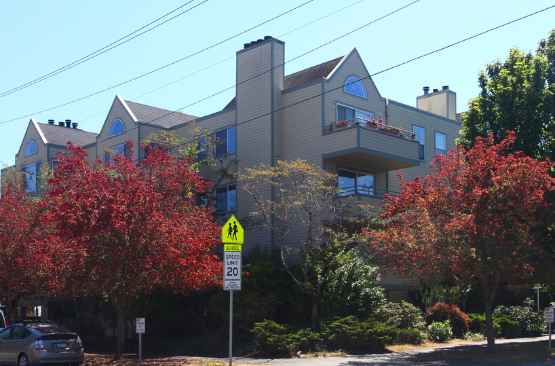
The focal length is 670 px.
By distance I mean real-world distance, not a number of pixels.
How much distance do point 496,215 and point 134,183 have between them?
10362mm

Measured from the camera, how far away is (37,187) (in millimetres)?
43074

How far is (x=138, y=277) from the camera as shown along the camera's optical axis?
20697 mm

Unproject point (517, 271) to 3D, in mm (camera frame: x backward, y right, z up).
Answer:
(-18048, 6547, -2437)

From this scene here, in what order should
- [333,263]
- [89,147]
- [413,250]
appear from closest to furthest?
[413,250] → [333,263] → [89,147]

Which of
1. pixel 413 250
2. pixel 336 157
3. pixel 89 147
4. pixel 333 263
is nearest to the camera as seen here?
pixel 413 250

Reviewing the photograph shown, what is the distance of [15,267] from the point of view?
87.2 ft

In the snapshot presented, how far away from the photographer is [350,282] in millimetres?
23522

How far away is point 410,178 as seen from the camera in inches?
1311

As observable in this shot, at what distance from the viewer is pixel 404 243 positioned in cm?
1913

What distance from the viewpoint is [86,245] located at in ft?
66.1

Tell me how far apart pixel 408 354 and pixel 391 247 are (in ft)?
12.1

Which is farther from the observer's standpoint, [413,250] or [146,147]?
[146,147]

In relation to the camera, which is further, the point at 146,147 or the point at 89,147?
the point at 89,147

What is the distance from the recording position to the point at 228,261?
59.9ft

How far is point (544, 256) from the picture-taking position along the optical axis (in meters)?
19.2

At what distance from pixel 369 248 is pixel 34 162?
30247mm

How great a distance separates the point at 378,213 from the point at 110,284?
11095 millimetres

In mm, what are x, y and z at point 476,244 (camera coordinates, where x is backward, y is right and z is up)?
(-17820, 5349, -1667)

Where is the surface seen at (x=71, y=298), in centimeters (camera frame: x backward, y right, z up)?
(-3117, -914, -513)

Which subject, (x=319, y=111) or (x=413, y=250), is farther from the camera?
(x=319, y=111)

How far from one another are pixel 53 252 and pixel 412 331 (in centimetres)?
1250

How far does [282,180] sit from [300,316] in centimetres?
548
